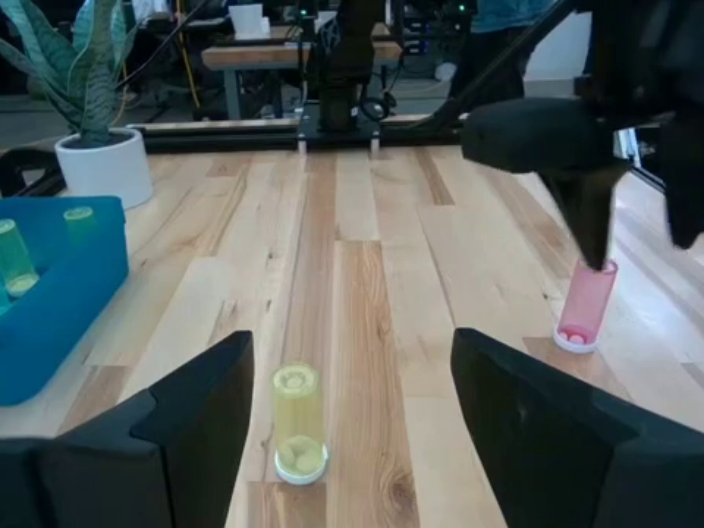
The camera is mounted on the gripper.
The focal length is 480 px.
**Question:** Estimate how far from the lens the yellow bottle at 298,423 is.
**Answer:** ~0.222 meters

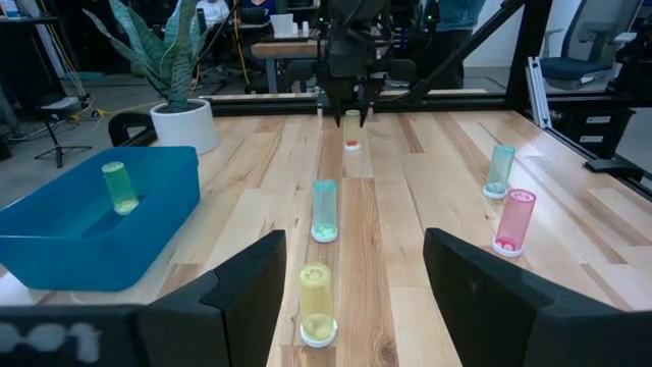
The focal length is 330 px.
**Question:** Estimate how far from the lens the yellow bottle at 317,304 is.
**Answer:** ~0.226 meters

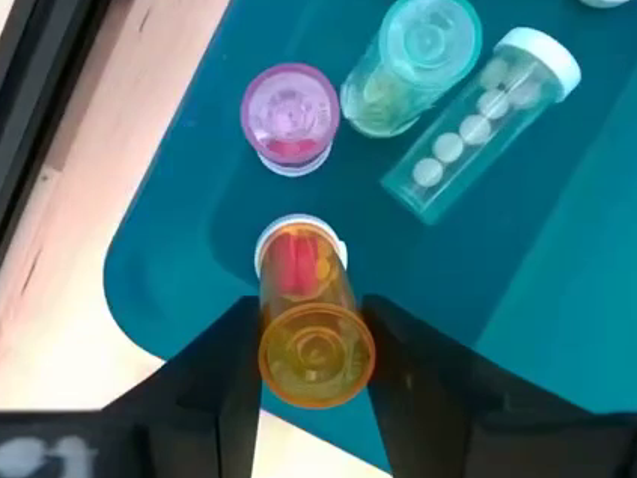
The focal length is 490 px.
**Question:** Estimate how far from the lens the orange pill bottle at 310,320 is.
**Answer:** ~0.088 meters

